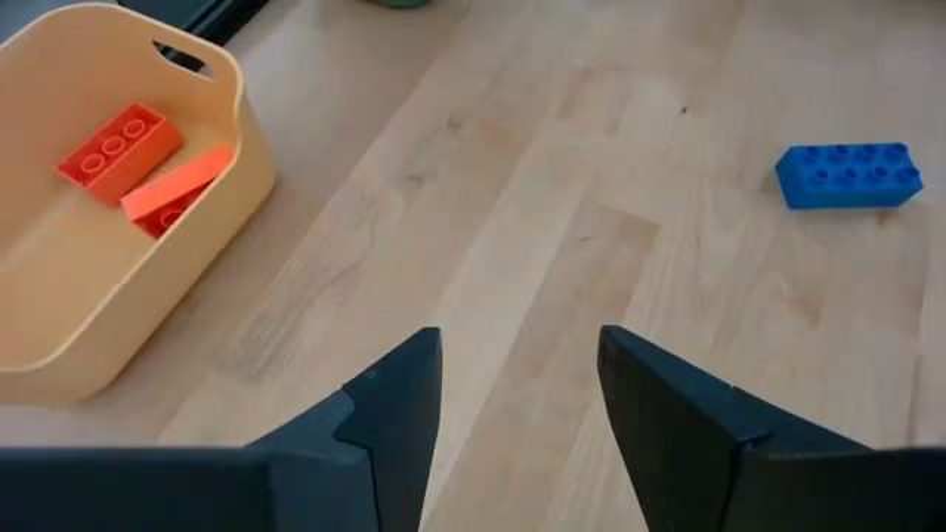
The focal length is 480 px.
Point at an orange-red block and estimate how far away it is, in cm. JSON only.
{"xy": [155, 204], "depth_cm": 25.9}
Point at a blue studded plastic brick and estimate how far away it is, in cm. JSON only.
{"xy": [843, 176], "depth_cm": 26.2}
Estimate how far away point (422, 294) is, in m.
0.266
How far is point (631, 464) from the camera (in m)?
0.089
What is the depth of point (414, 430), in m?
0.079
